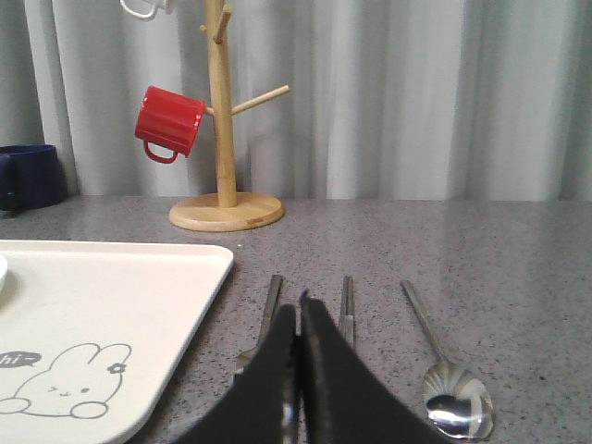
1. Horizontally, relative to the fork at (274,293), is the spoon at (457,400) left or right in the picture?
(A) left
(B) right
B
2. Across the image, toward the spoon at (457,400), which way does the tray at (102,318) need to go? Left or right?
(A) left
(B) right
B
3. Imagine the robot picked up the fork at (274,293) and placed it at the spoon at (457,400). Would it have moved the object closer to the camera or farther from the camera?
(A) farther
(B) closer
B
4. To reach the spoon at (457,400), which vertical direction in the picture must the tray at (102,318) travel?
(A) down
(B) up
A
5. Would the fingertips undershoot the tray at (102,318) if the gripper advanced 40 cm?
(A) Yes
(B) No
B
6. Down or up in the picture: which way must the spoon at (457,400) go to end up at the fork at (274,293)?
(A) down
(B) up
B
